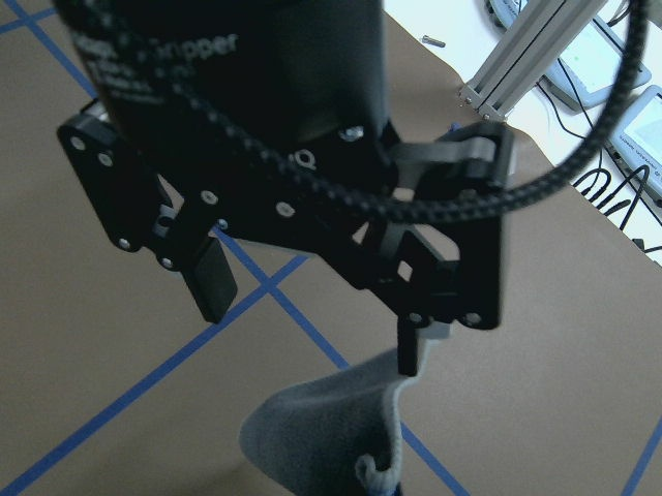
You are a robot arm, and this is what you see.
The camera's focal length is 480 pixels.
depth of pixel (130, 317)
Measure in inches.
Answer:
16.7 in
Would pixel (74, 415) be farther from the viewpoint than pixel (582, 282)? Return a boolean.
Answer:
false
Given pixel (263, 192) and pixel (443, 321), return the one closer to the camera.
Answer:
pixel (263, 192)
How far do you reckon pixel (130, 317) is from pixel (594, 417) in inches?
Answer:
18.7 in
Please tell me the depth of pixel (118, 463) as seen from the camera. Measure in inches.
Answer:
14.9 in
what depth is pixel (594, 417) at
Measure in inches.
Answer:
19.8 in
